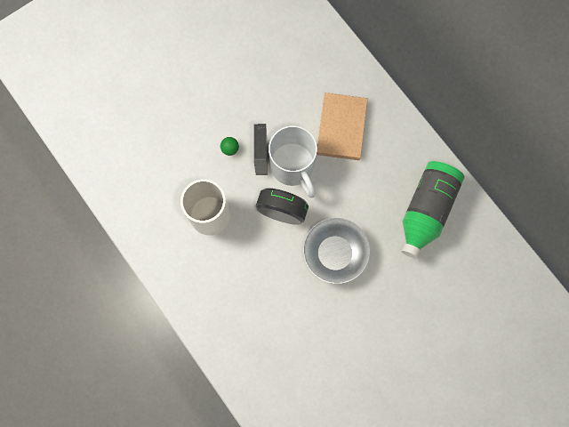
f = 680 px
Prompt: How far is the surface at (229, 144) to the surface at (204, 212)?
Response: 0.124 m

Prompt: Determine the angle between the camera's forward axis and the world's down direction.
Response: 13°

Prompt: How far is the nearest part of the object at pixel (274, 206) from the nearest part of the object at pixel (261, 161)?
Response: 0.038 m

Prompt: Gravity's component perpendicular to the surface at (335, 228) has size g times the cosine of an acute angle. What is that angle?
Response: 37°

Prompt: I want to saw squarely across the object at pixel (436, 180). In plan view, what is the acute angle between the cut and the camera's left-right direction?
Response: 24°

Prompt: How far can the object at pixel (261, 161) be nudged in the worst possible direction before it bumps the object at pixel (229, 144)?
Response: 0.029 m

